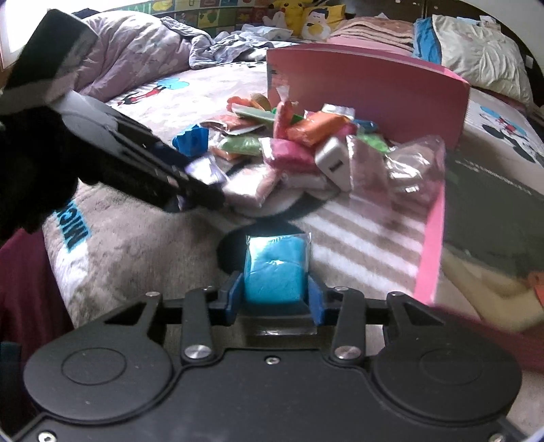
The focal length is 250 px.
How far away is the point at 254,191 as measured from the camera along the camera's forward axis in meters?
0.205

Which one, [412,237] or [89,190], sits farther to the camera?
[89,190]

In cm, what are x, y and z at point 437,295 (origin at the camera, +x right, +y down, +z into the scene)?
(8.8, 4.1, 11.1)

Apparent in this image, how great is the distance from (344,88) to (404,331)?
1.010 ft

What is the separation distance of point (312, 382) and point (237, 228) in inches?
6.37

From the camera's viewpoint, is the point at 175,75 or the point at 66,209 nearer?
the point at 66,209

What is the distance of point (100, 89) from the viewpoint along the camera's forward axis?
1.890 feet

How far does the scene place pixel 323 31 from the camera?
1401 mm

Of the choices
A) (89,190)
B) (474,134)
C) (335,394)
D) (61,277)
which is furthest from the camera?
(474,134)

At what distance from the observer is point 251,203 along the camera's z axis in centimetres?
20.3

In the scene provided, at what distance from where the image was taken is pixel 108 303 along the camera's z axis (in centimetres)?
15.6

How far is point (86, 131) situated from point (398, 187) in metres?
0.234

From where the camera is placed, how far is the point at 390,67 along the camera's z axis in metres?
0.240

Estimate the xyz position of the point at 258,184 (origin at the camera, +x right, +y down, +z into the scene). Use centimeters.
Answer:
(-1.3, -2.9, 21.1)

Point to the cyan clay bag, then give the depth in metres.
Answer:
(275, 268), 0.125 metres

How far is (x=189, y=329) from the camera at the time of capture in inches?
2.57

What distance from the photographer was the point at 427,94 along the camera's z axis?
0.238 m

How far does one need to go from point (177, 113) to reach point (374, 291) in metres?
0.426
